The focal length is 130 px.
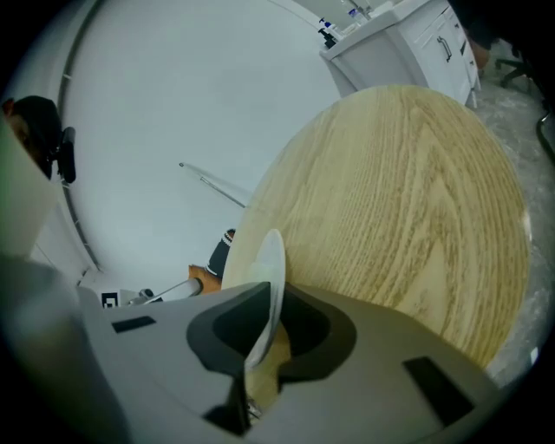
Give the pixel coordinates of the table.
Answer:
[408, 199]

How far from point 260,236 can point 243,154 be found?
64.3 cm

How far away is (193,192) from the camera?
820 millimetres

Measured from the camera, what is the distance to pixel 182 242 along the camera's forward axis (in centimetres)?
108.7

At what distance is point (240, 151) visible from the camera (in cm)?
70.8

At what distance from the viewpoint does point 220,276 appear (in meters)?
1.293

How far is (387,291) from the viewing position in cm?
6.2

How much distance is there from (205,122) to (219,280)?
140.3 cm

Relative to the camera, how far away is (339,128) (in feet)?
0.583

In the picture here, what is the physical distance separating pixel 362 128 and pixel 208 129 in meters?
0.790

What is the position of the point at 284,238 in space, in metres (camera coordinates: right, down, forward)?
(0.011, 0.025, 0.191)

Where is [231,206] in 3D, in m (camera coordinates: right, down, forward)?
(-0.333, -0.103, 0.932)

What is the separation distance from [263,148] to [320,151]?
61.9cm

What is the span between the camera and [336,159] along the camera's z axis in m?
0.159

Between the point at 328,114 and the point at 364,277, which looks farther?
the point at 328,114

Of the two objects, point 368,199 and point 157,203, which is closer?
point 368,199

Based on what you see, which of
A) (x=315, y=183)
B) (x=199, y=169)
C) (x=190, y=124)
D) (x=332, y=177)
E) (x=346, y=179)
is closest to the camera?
(x=346, y=179)

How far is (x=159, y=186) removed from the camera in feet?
2.440
